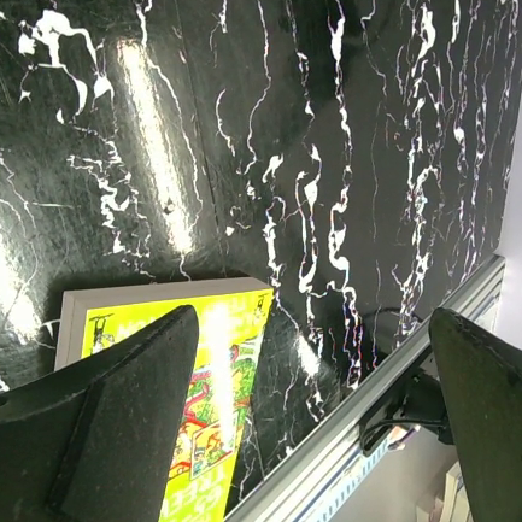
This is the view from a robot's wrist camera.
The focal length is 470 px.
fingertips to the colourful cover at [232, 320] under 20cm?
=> yes
